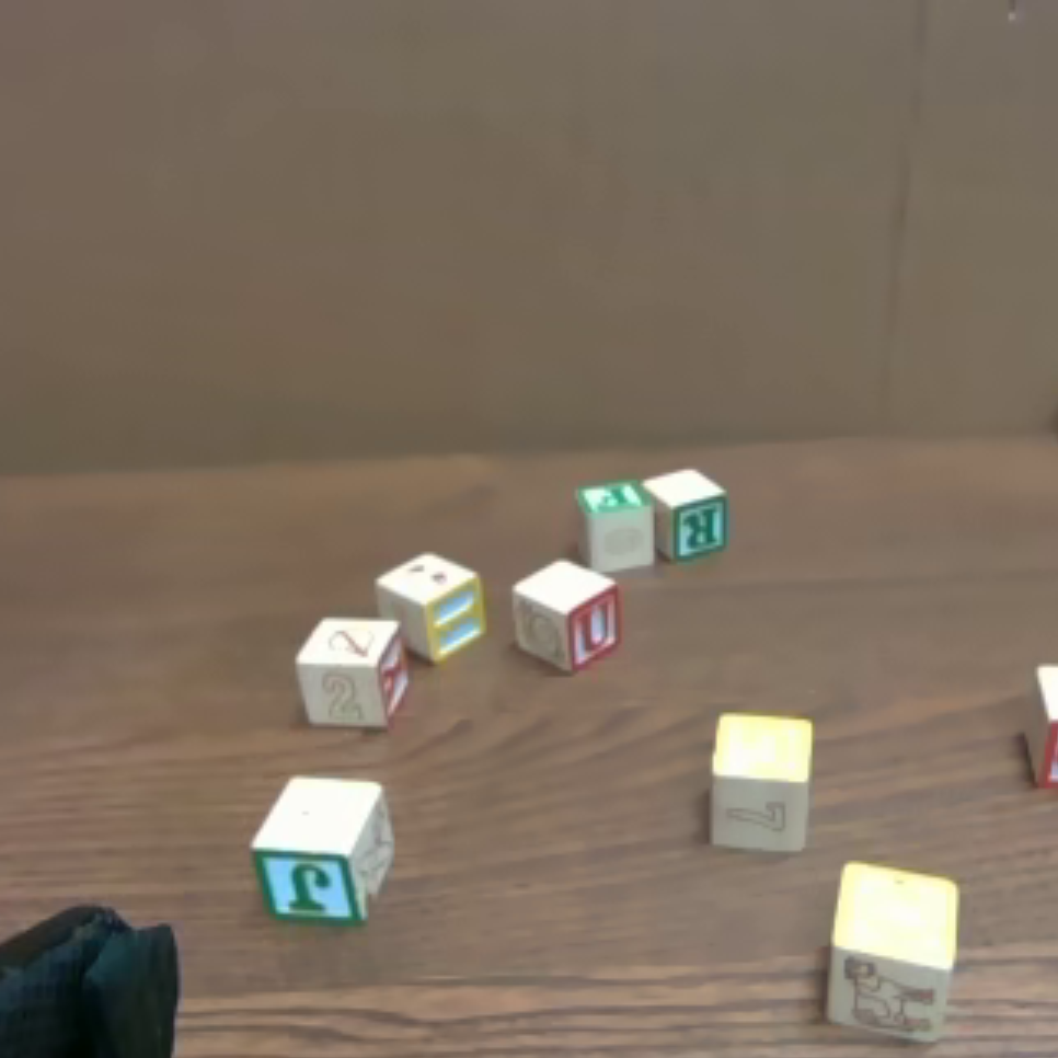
To slide the yellow-faced cube at (895, 921) until it touches the white turtle-pictured cube at (323, 839), which way, left or right, must the yellow-faced cube at (895, 921) be pushed as seen in the image? left
If this image were projected onto a thin translucent screen, which side of the yellow-faced cube at (895, 921) would the white turtle-pictured cube at (323, 839) seem to be on, right or left, to someone standing beside the projector? left
